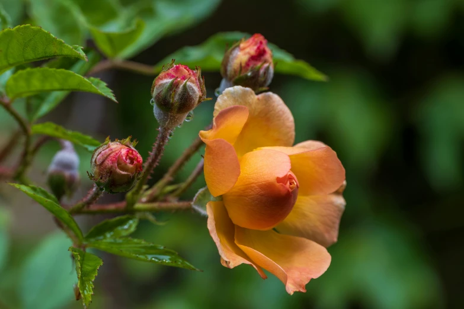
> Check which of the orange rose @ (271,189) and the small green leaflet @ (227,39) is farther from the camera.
small green leaflet
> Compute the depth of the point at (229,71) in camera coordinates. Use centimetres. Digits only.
23.2
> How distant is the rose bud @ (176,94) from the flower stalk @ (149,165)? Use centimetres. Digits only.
2.3
